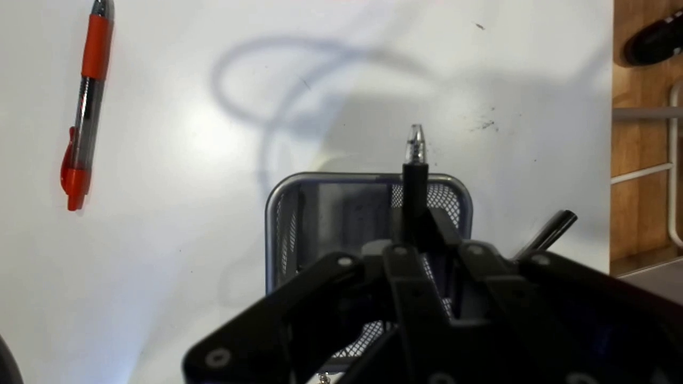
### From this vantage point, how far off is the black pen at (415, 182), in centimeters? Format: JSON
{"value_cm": 16.2}

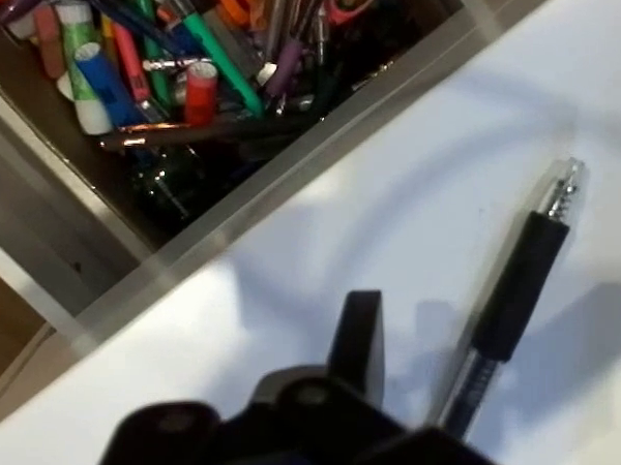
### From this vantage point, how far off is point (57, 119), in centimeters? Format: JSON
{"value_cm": 49.0}

